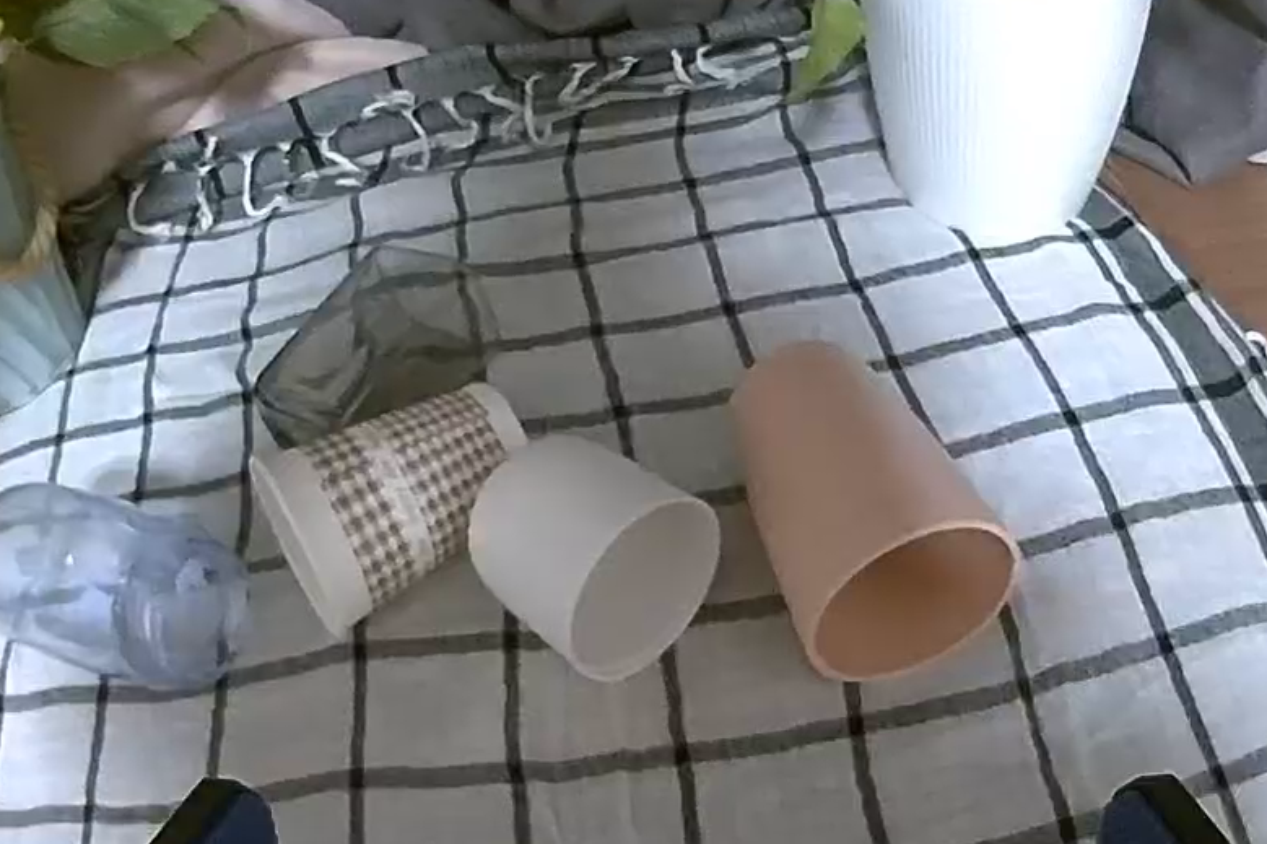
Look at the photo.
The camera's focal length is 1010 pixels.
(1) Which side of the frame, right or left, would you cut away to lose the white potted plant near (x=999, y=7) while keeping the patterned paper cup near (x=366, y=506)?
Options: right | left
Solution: right
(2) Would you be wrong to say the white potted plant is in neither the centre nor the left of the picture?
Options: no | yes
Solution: no
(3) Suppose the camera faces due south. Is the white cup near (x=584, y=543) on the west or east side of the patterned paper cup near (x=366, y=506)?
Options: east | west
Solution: west
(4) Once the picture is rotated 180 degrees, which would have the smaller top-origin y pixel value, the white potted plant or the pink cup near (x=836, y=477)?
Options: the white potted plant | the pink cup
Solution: the pink cup
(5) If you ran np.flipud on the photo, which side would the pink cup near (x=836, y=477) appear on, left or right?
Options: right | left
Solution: right
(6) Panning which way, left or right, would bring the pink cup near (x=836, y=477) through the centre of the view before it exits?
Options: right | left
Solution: right
